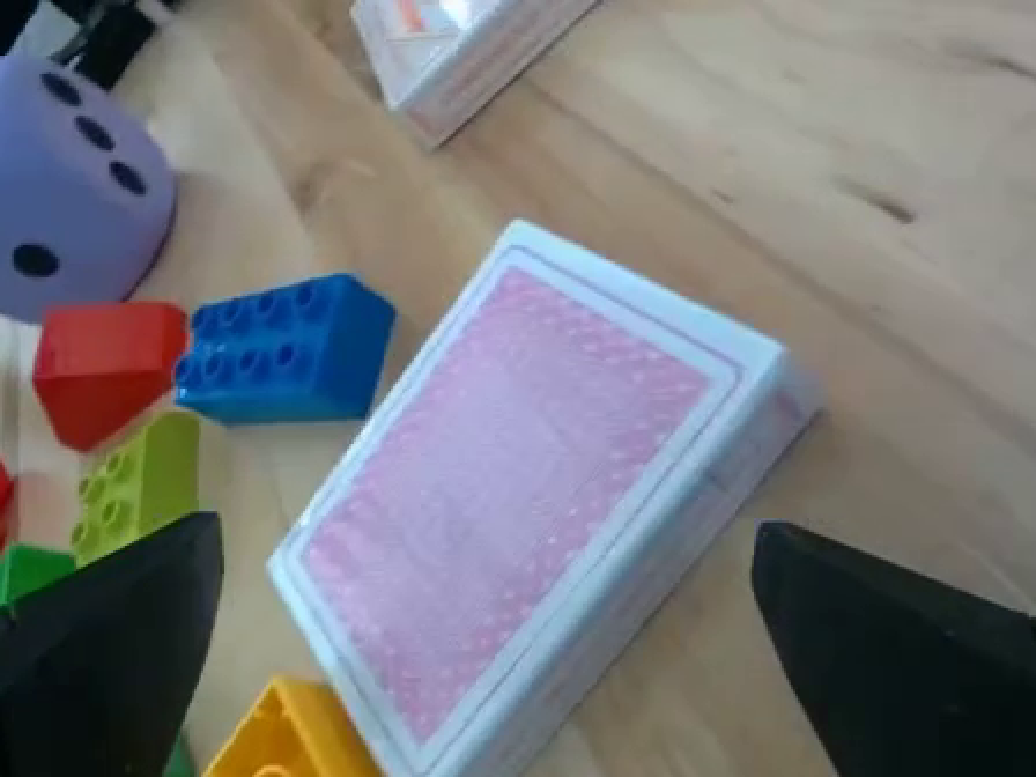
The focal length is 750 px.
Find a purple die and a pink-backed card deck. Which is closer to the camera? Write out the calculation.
Purple die: pixel (38, 216), depth ~ 28.2 cm
Pink-backed card deck: pixel (583, 426), depth ~ 12.0 cm
Depths: 12.0 < 28.2
Closer to the camera: pink-backed card deck
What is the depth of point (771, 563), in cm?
10.3
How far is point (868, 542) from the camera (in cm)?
10.6
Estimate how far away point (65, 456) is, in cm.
30.3
